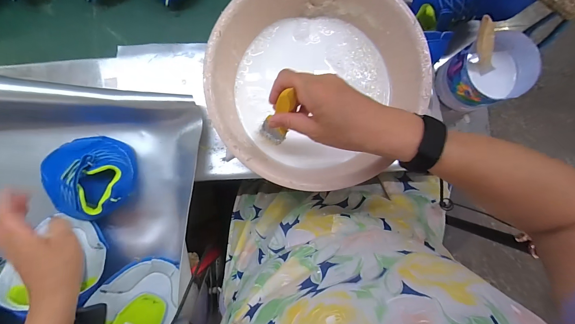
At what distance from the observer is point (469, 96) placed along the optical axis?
42.1cm

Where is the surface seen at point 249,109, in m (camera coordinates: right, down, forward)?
(-0.063, -0.089, 0.448)

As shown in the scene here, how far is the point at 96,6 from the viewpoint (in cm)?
52.4

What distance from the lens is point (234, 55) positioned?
0.420 metres

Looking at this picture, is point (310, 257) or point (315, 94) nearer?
point (315, 94)

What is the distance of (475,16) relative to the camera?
1.365ft

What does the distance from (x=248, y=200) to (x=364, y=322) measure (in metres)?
0.371

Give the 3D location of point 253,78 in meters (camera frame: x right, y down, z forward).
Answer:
(-0.058, -0.139, 0.446)

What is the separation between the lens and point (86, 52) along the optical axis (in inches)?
22.00

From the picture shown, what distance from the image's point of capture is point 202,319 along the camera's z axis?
18.20 inches

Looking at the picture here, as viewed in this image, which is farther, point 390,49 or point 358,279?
point 390,49

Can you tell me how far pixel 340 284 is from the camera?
0.250 metres

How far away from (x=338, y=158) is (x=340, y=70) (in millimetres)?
149

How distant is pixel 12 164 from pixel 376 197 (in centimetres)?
68.8

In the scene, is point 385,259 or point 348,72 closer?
point 385,259

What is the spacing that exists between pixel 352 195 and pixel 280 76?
0.272 m

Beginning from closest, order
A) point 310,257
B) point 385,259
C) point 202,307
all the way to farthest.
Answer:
point 385,259 < point 310,257 < point 202,307

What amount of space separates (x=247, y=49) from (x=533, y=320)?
465 mm

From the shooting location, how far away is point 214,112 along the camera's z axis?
0.367 metres

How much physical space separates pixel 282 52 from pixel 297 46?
2.7cm

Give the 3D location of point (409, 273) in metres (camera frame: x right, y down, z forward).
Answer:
(0.113, 0.103, 0.246)

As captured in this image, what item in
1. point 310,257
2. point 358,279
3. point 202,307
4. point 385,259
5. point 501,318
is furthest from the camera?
point 202,307

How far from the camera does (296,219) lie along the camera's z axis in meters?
0.446
